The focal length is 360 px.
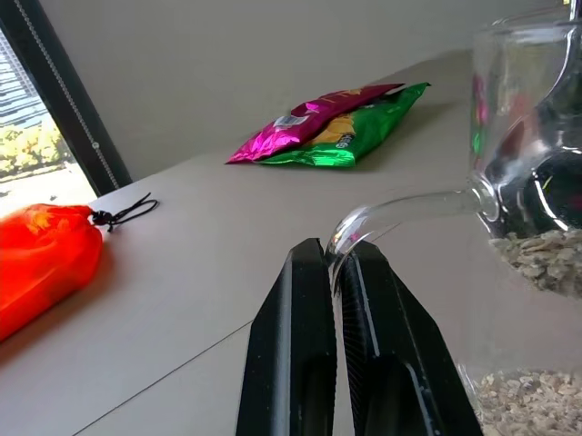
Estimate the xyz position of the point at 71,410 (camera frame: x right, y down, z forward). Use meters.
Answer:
(-0.120, 0.101, 0.190)

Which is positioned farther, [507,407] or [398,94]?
[398,94]

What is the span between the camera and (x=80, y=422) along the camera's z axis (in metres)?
0.180

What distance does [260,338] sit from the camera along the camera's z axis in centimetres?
6.4

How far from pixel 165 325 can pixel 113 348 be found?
35 mm

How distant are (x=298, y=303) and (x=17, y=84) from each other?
115.3 cm

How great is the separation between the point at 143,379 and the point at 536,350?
0.189 m

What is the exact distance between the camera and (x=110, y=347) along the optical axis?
8.86 inches

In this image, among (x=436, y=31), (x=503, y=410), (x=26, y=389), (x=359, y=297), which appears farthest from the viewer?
(x=436, y=31)

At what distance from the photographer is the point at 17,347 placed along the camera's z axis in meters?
0.250

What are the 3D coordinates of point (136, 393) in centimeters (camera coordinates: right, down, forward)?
(-8.3, 9.0, 18.6)

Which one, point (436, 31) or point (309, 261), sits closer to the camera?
point (309, 261)

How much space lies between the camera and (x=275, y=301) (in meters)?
0.070

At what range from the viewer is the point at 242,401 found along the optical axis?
5.8 cm

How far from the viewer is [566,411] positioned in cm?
12.3

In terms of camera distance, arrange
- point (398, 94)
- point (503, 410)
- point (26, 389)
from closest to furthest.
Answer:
point (503, 410) → point (26, 389) → point (398, 94)

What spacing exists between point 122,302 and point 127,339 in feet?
0.150

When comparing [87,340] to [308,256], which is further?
[87,340]

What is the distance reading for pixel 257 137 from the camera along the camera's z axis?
0.449 meters

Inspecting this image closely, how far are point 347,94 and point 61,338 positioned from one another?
38.5cm

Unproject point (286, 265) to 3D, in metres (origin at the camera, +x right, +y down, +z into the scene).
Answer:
(-0.001, 0.009, 0.077)

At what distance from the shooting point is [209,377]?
18.2 cm
